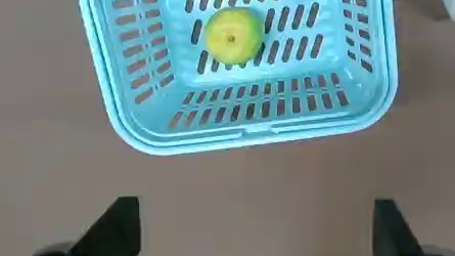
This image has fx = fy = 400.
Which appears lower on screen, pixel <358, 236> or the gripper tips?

Pixel <358, 236>

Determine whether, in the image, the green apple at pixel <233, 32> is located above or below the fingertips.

Above

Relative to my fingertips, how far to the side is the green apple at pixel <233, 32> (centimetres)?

6.0 cm left

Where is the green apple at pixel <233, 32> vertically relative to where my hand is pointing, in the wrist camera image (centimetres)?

6.1 cm up

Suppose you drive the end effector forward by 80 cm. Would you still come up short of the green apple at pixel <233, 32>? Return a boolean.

False

